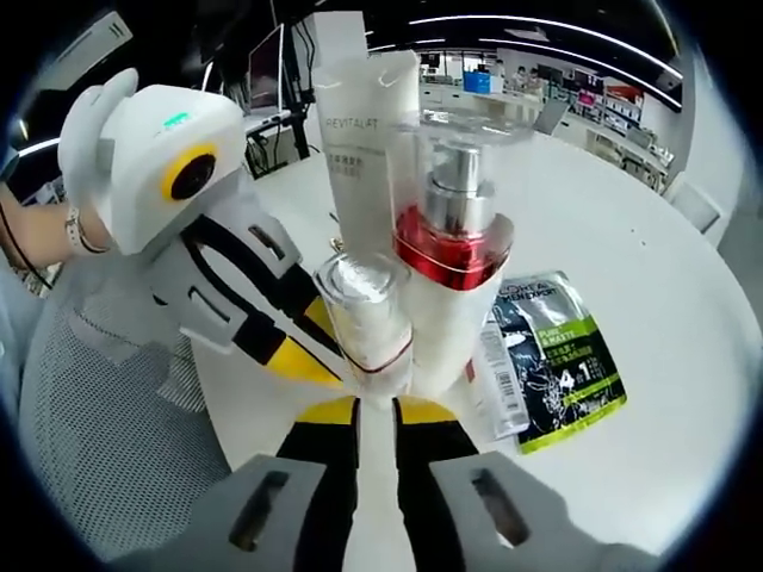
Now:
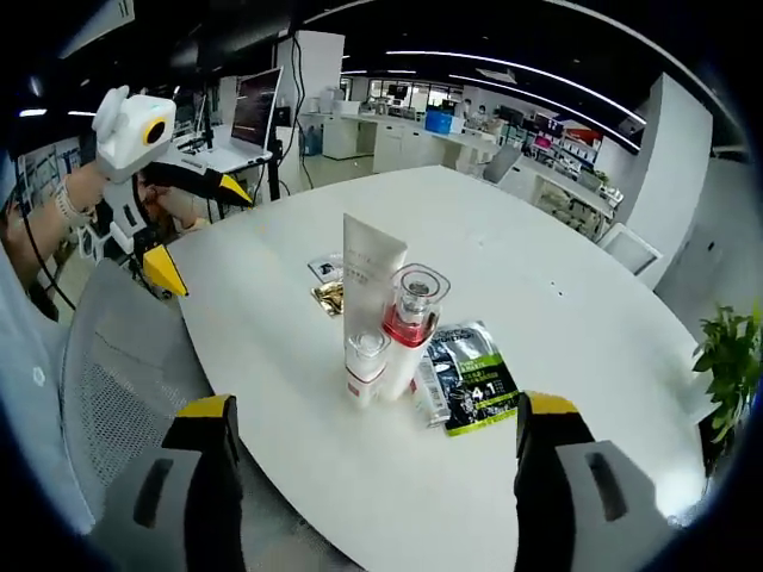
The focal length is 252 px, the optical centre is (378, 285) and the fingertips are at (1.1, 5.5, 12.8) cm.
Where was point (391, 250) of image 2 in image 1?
[389, 76]
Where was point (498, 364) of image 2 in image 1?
[592, 333]
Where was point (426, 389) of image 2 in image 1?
[492, 377]
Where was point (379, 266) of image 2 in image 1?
[377, 119]
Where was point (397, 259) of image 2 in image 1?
[405, 89]
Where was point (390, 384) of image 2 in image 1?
[427, 372]
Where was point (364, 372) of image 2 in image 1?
[367, 350]
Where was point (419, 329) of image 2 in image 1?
[471, 243]
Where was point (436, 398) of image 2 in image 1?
[508, 394]
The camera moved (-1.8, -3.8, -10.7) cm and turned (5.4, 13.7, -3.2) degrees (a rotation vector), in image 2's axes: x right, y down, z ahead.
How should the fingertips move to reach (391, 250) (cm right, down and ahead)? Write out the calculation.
In image 1: (389, 76)
Lens distortion: too large to triangulate
Depth ≈ 17.6 cm
Right of the camera = (x - centre x) · depth / focal length = (391 - 378) · 17.6 / 252 = 0.9 cm
Down from the camera = (y - centre y) · depth / focal length = (250 - 285) · 17.6 / 252 = -2.4 cm
From the fingertips = (right, down, depth) - fingertips = (0.9, -2.4, 17.6) - (1.1, 5.5, 12.8) = (-0.2, -7.9, 4.8) cm
If I closed now, would that point be between the fingertips? no
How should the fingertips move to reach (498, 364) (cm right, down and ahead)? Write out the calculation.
In image 1: (592, 333)
Lens distortion: too large to triangulate
Depth ≈ 30.9 cm
Right of the camera ≈ 16.7 cm
Down from the camera ≈ 10.9 cm
From the fingertips = (right, down, depth) - fingertips = (16.7, 10.9, 30.9) - (1.1, 5.5, 12.8) = (15.6, 5.4, 18.1) cm
If I closed now, would that point be between the fingertips? no
